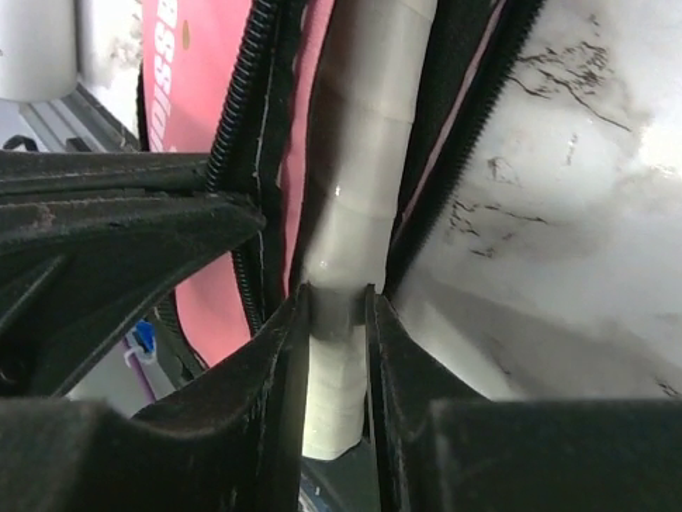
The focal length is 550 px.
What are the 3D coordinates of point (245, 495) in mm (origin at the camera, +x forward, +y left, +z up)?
(75, 13, -32)

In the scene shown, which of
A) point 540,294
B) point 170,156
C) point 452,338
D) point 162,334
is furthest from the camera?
point 162,334

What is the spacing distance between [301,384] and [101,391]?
420 millimetres

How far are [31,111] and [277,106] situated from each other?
0.53 m

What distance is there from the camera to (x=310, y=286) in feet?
0.47

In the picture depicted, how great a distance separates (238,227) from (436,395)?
5.2 cm

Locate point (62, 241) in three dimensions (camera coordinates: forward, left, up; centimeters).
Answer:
(10.0, 5.0, 0.3)

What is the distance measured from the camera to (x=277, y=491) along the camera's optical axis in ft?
0.32

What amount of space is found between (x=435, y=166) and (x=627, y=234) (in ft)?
0.17

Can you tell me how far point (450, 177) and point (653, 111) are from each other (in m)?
0.05

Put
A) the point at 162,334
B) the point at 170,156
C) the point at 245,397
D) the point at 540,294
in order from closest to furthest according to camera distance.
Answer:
the point at 245,397, the point at 170,156, the point at 540,294, the point at 162,334

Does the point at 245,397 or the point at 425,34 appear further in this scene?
the point at 425,34

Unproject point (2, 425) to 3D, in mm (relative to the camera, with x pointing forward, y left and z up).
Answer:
(35, 21, -10)

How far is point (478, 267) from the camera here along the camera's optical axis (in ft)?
0.47

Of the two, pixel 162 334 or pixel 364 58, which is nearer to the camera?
pixel 364 58

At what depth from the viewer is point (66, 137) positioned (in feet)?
1.47

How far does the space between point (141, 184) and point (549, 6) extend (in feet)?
0.29

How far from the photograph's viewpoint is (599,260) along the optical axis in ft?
0.38

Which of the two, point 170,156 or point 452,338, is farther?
point 452,338

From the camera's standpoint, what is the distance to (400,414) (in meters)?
0.07

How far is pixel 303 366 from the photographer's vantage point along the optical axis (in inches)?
5.46

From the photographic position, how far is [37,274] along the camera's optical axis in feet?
0.35

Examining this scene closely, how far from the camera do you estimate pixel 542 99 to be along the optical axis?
0.12 meters
